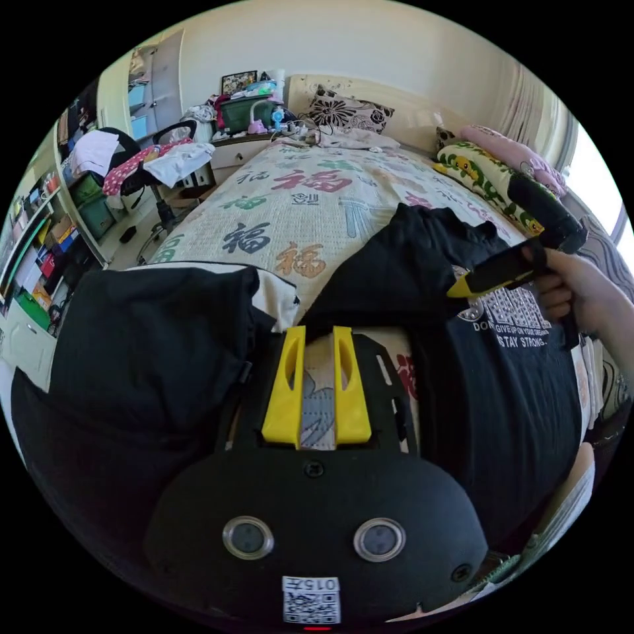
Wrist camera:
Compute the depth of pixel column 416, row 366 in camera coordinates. About 18.6 cm.
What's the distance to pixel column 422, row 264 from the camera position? About 24.2 cm.
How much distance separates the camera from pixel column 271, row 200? About 35.7 cm.
